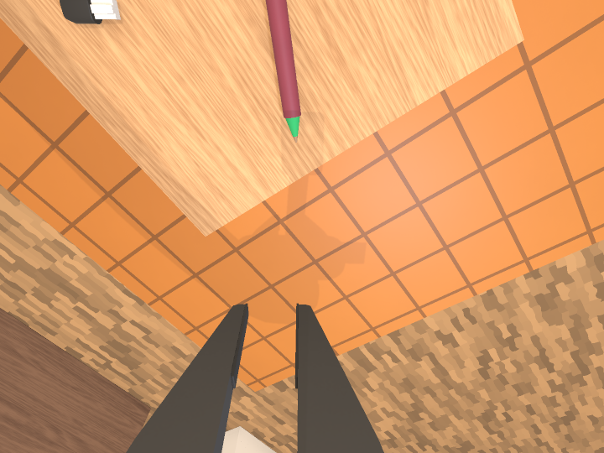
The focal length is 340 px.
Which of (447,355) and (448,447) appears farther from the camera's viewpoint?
(448,447)

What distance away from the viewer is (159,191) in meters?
0.31

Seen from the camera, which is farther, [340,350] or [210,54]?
[340,350]

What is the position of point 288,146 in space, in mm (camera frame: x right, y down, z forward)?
(-12, -68, 286)

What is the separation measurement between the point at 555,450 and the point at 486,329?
0.93 metres

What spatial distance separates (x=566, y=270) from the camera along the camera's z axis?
1064 millimetres

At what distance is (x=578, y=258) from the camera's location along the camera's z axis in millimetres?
1041

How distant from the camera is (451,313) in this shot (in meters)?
1.18

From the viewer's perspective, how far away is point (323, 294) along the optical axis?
36.7 centimetres

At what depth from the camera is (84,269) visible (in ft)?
3.76

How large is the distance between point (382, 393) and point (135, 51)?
58.92 inches

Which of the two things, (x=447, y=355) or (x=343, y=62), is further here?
(x=447, y=355)

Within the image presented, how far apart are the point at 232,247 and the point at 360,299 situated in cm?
14.9

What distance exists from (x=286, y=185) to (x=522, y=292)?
112.7 cm

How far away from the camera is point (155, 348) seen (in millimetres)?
1333

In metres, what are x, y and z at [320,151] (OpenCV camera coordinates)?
(0.016, -0.064, 0.287)

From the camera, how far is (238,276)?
0.36 m
